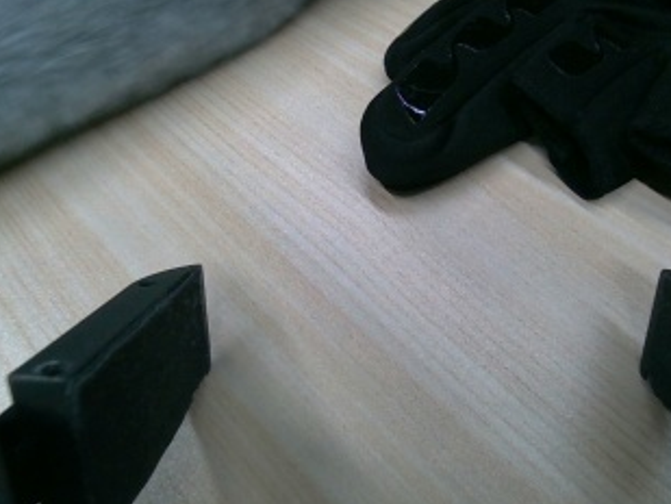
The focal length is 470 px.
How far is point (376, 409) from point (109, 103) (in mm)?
109

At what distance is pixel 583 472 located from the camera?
8.6 cm

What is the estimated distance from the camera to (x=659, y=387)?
0.086 meters

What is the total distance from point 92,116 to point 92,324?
0.296 ft

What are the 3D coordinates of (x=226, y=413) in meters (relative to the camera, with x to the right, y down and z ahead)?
(-0.022, 0.033, 0.097)

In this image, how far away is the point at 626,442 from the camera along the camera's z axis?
0.088 metres

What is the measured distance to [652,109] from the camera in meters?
0.104

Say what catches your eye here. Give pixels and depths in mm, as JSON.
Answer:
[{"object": "black glove", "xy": [615, 87], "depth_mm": 110}]

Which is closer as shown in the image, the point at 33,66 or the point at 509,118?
the point at 509,118

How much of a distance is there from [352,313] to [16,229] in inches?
3.36

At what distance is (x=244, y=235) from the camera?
0.116 metres

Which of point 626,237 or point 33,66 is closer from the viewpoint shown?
point 626,237

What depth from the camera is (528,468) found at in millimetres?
87

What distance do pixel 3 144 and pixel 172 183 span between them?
1.78 inches

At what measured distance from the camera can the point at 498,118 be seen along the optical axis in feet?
0.373

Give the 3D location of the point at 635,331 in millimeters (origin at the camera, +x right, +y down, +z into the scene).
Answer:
(65, 17, 97)

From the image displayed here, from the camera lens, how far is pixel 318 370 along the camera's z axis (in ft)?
0.326
